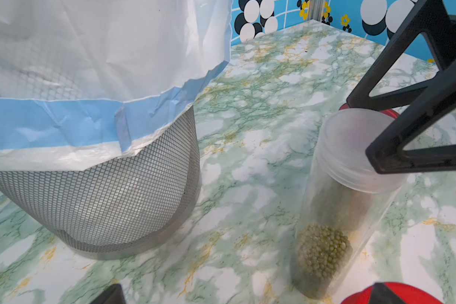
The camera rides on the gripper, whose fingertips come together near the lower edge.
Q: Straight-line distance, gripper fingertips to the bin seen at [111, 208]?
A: 183 millimetres
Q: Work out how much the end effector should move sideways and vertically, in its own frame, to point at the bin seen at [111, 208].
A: left: 122 millimetres; down: 58 millimetres
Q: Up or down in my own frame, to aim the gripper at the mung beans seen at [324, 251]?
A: down
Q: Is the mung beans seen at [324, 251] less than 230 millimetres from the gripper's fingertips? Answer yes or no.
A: yes
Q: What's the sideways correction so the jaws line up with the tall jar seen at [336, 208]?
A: right: 61 millimetres
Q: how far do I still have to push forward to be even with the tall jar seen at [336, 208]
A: 67 millimetres
